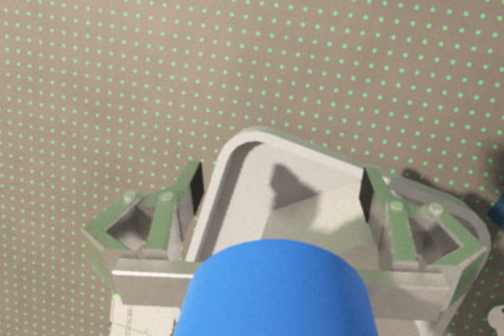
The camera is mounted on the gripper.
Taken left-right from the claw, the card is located 11.5 centimetres left.
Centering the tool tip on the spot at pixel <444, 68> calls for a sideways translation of 9.5 centimetres right.
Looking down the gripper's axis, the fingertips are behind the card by 2.7 centimetres.
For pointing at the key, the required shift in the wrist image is down.
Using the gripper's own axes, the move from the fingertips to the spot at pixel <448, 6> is 9.3 centimetres right, 7.6 centimetres up and 6.6 centimetres forward.
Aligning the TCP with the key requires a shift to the right.
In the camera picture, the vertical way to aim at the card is down.
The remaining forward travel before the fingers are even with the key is 0.8 centimetres.
